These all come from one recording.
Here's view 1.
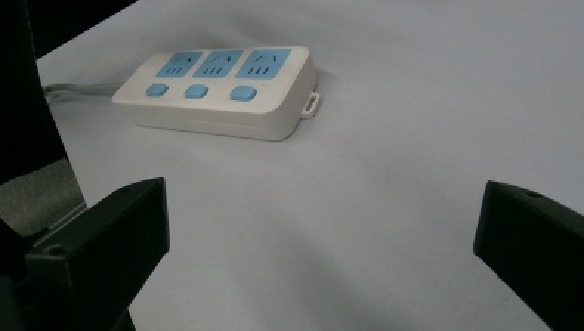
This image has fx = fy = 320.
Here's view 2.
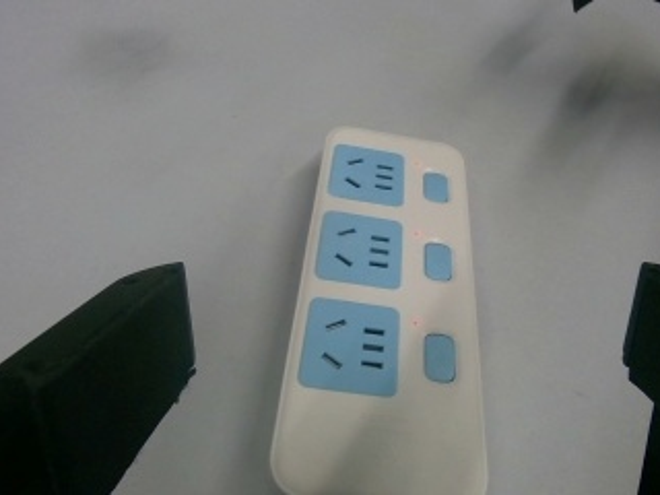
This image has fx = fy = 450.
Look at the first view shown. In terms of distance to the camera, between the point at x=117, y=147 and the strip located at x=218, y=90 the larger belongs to the point at x=117, y=147.
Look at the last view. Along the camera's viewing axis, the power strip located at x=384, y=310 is 16.5 centimeters out.
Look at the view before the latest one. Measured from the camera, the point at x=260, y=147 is 21.7 centimeters away.
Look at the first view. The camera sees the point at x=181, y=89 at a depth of 23.8 centimeters.
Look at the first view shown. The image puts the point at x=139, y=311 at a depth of 17.4 centimeters.
